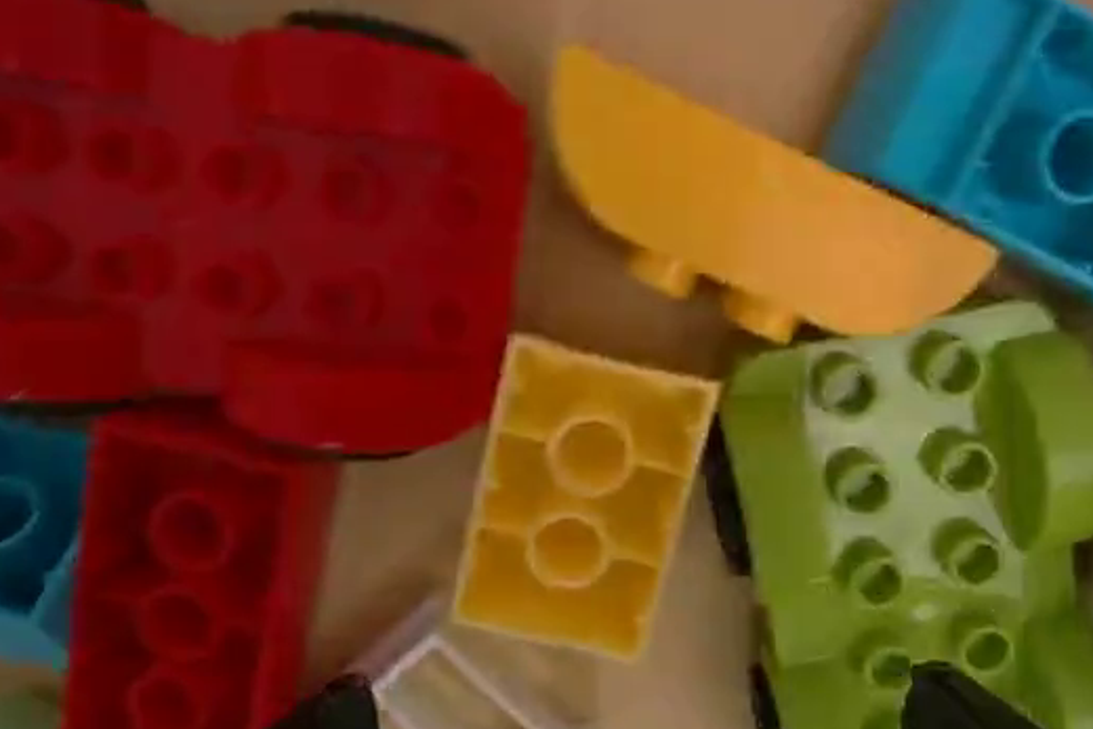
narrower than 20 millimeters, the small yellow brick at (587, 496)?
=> No.
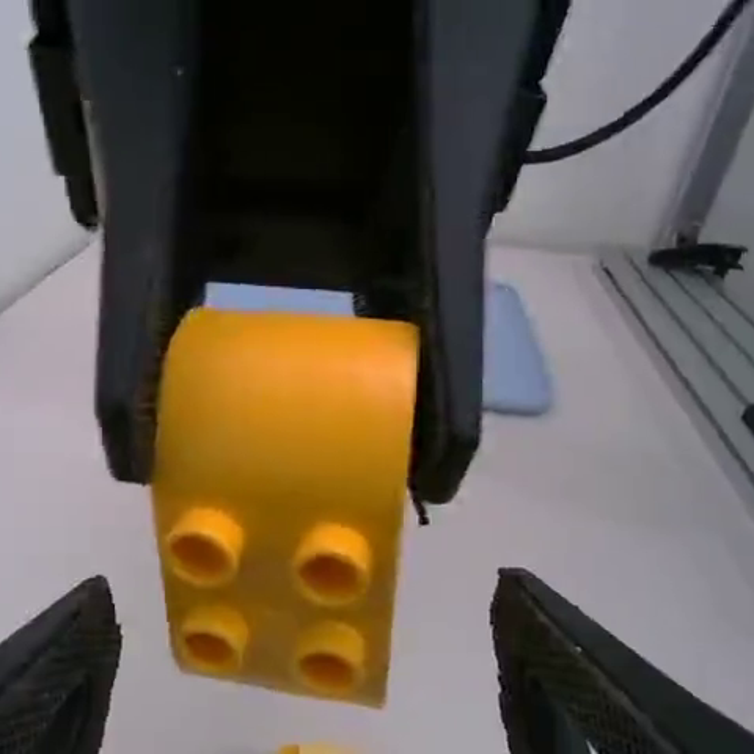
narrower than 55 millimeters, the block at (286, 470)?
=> Yes.
